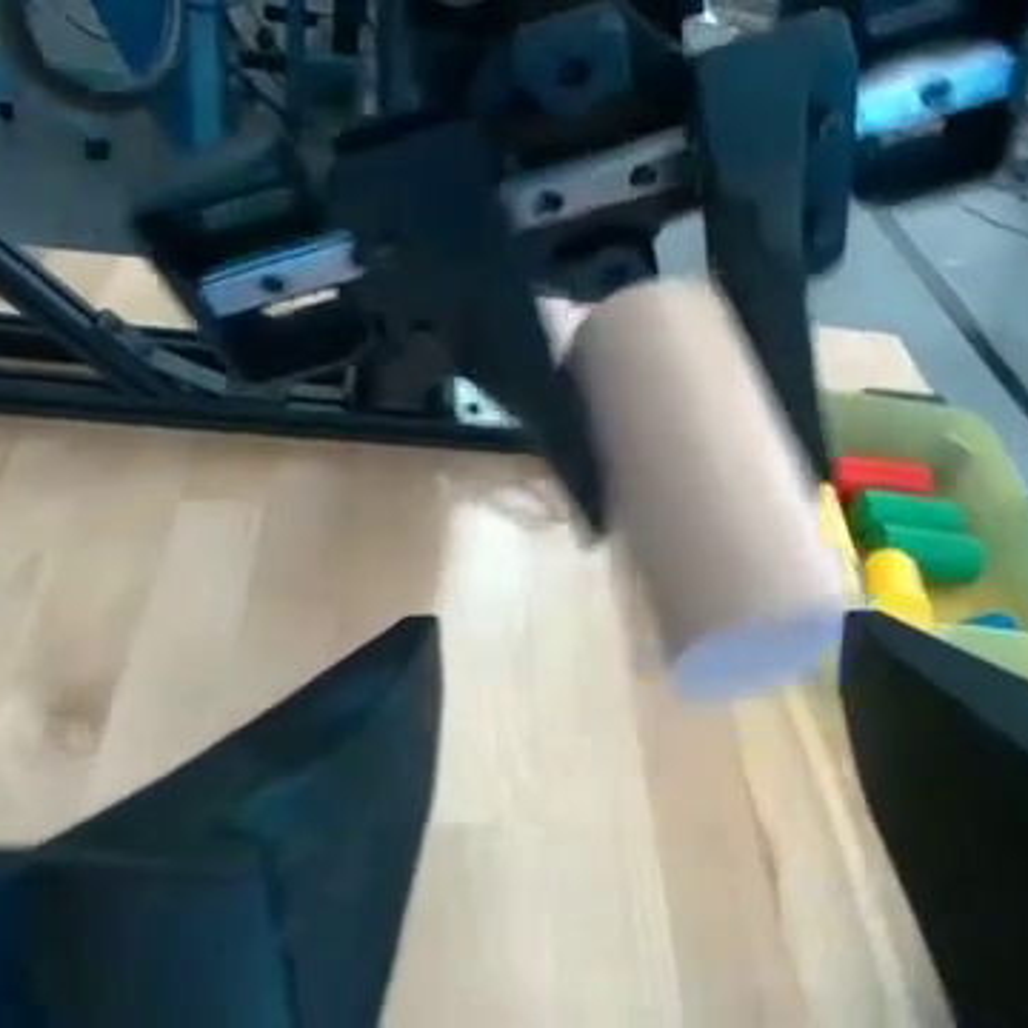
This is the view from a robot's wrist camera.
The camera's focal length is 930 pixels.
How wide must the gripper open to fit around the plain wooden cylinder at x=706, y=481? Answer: 29 millimetres
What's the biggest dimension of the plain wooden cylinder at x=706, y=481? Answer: 66 millimetres
